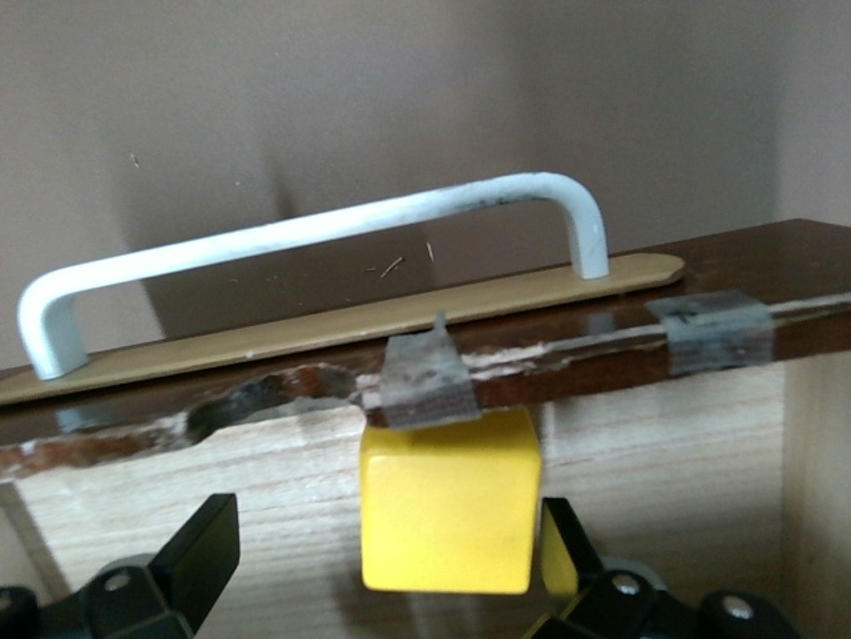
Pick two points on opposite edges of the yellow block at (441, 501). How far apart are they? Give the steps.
Physical span ~ 4.7 cm
Opposite edges: (362, 501), (537, 501)
Apparent span = 537 - 362 = 175 px
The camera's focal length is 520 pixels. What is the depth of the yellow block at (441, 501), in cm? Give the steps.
Depth = focal length * physical span / apparent span = 520 * 4.7 / 175 = 14.0 cm
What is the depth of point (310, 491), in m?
0.199
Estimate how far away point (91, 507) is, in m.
0.204
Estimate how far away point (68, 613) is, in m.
0.102
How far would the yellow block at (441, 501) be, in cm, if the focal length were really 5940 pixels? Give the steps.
Depth = focal length * physical span / apparent span = 5940 * 4.7 / 175 = 159.5 cm
